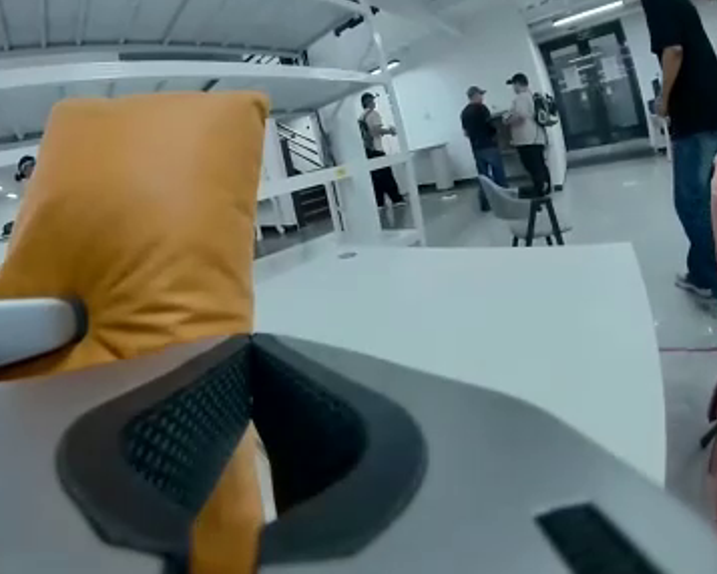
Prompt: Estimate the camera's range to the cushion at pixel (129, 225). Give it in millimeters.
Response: Close to 114 mm.

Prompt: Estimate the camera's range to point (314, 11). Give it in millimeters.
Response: Close to 1101 mm.

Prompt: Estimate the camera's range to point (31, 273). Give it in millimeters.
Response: Close to 96 mm.

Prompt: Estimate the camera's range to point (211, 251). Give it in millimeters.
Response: Close to 135 mm.

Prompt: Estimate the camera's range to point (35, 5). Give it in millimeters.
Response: Close to 319 mm.

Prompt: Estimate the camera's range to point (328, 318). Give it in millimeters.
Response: Close to 590 mm.

